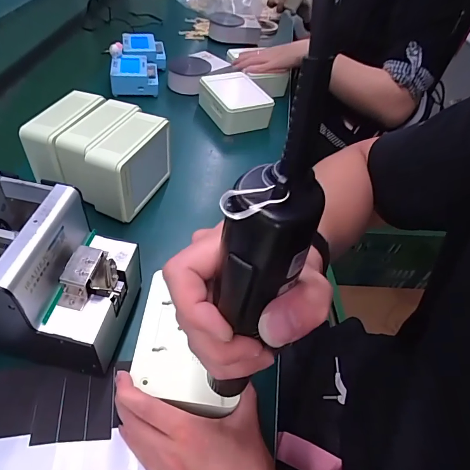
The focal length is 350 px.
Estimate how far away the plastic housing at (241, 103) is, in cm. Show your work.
Opposite edges: (198, 102), (274, 102)
Actual size ≈ 15.5 cm
Apparent size = 274 - 198 = 76 px
Distance = focal length * actual size / apparent size = 350 * 15.5 / 76 = 71.4 cm
